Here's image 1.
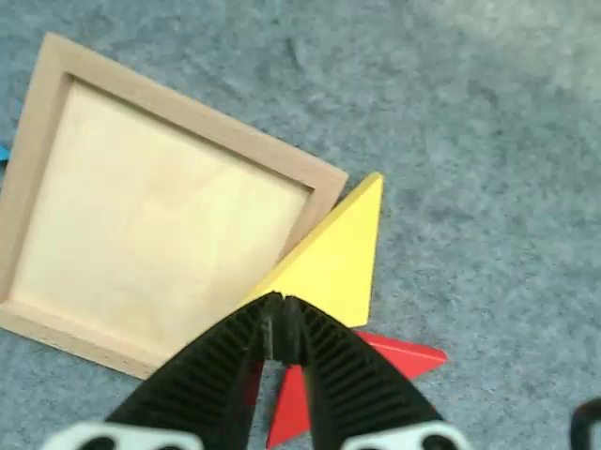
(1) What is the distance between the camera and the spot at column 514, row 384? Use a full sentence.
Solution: The z-distance from the camera to the spot at column 514, row 384 is 201mm.
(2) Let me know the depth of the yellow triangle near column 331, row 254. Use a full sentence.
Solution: Relative to the camera, the yellow triangle near column 331, row 254 sits at a depth of 165mm.
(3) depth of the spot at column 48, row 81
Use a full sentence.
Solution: By my estimate, the spot at column 48, row 81 is 153mm from the camera.
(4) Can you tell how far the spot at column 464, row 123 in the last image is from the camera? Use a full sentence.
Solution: Seen from the camera, the spot at column 464, row 123 in the last image lies at a depth of 166mm.
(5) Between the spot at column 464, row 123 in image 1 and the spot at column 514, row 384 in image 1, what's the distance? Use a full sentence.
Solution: Measured in 3D, the distance from the spot at column 464, row 123 in image 1 to the spot at column 514, row 384 in image 1 is 126mm.
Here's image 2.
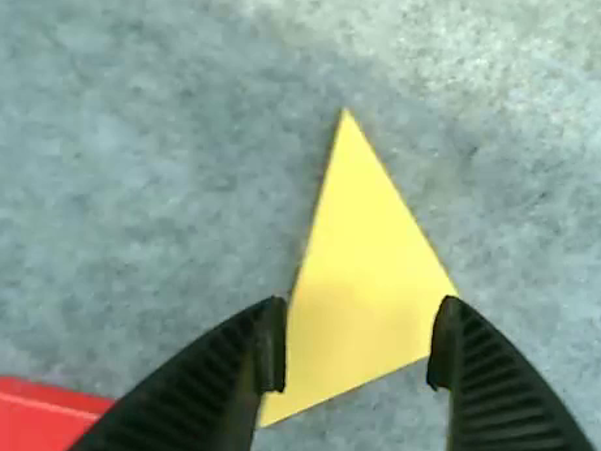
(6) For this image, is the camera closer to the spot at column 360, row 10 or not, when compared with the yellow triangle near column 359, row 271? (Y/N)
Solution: Y
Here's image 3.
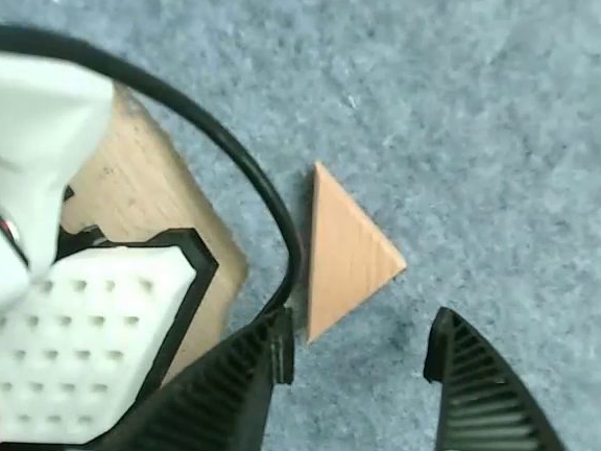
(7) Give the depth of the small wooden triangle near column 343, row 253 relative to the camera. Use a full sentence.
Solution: Relative to the camera, the small wooden triangle near column 343, row 253 sits at a depth of 117mm.
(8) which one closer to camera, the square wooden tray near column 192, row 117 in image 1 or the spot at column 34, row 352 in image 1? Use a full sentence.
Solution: The square wooden tray near column 192, row 117 in image 1 and the spot at column 34, row 352 in image 1 differ in depth, and the closer of them is the square wooden tray near column 192, row 117 in image 1.
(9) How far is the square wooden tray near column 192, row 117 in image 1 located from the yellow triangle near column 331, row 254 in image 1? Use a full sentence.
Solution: Measured point to point, the square wooden tray near column 192, row 117 in image 1 and the yellow triangle near column 331, row 254 in image 1 are 73mm apart.
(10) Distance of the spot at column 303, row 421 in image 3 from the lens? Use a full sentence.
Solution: Looking through the camera, the spot at column 303, row 421 in image 3 is about 137mm away.
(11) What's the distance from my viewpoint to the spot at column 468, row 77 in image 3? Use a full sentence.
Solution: The picture puts the spot at column 468, row 77 in image 3 at a depth of 114mm.
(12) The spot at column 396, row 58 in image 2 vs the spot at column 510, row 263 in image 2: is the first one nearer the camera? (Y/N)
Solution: Y
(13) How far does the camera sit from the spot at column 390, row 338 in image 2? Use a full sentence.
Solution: The camera is separated from the spot at column 390, row 338 in image 2 by 159mm.
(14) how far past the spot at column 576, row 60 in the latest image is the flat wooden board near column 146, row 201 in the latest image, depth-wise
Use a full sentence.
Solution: Behind the spot at column 576, row 60 in the latest image, at a greater camera distance, sits the flat wooden board near column 146, row 201 in the latest image, by 23mm.
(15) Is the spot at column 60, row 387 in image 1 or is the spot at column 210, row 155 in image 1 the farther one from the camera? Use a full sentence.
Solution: Of the pair the spot at column 60, row 387 in image 1 and the spot at column 210, row 155 in image 1, the one farther out is the spot at column 60, row 387 in image 1.
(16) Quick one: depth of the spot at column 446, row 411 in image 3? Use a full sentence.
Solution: The distance between the lens and the spot at column 446, row 411 in image 3 is 86mm.
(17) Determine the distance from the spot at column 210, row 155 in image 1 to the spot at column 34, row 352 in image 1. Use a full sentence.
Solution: Taking depth into account, the spot at column 210, row 155 in image 1 and the spot at column 34, row 352 in image 1 are 127mm apart.
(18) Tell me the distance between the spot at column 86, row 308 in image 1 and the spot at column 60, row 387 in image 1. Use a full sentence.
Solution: The distance separating the spot at column 86, row 308 in image 1 and the spot at column 60, row 387 in image 1 is roughly 48mm.
